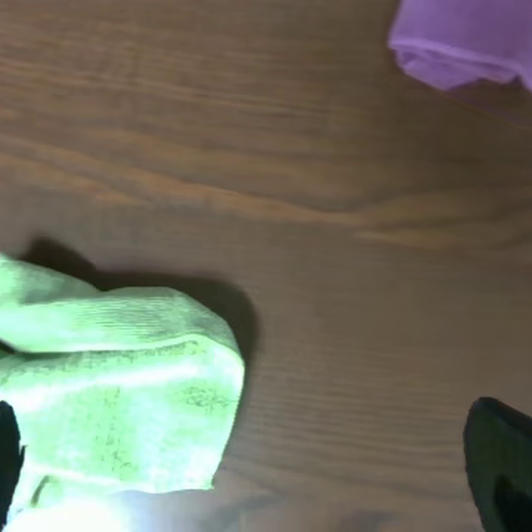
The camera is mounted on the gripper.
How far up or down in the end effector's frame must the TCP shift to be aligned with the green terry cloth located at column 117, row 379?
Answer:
down: 10.9 cm
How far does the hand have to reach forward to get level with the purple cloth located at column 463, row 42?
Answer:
26.7 cm
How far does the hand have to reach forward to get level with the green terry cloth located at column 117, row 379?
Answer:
15.8 cm
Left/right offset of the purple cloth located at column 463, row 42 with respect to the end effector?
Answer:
right: 14.6 cm
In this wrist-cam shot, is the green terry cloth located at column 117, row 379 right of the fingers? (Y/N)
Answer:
N
